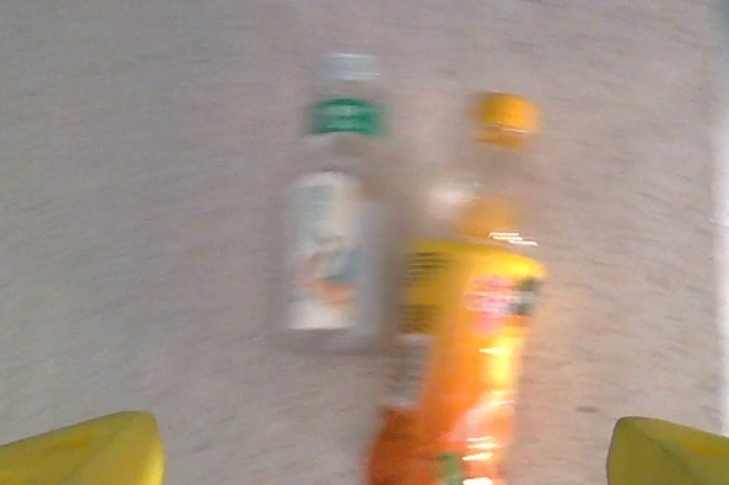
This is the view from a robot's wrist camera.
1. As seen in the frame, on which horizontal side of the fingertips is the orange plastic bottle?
right
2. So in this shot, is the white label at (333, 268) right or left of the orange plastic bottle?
left
